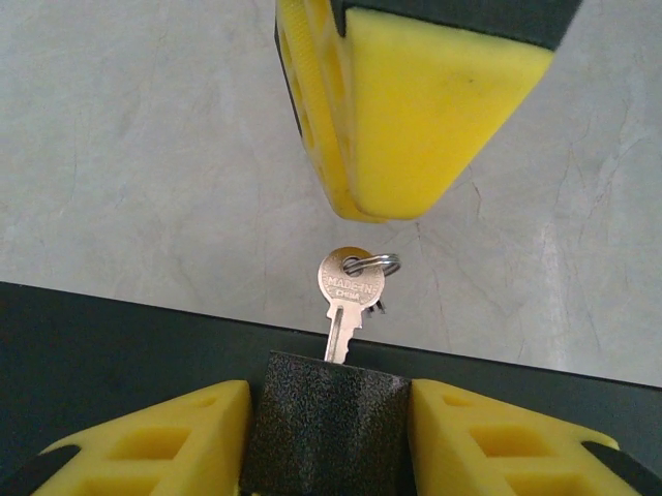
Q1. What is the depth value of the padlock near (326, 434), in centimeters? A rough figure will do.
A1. Roughly 8 cm.

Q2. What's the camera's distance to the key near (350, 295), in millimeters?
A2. That's 97 mm.

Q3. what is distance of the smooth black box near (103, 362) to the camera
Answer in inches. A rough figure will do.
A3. About 4 in.

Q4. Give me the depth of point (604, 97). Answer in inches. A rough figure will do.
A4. Point (604, 97) sits about 13 in away.

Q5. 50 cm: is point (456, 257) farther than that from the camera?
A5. no

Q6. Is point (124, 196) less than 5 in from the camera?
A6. no

